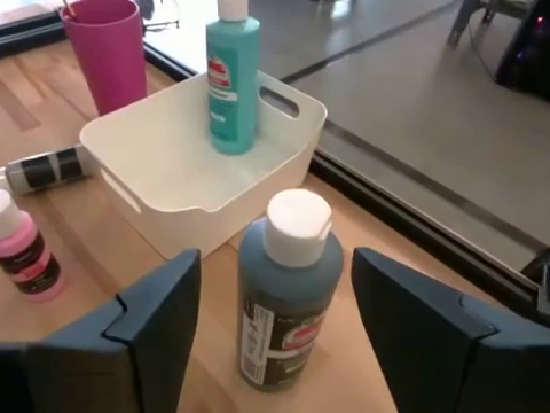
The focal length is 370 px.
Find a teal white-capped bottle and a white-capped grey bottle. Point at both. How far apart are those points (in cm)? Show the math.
Teal white-capped bottle: pixel (233, 32), depth ≈ 32.1 cm
White-capped grey bottle: pixel (291, 254), depth ≈ 15.1 cm
Offset in the image plane ≈ 17.0 cm
Depth offset = 32.1 - 15.1 = 17.0 cm
Straight-line distance = √(offset in the image plane² + depth offset²) = √(17.0² + 17.0²) = 24.0 cm
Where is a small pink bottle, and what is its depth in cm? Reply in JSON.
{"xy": [8, 234], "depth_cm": 24.1}
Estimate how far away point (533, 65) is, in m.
2.052
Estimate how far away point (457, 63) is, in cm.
237.8
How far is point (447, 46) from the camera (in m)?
2.536
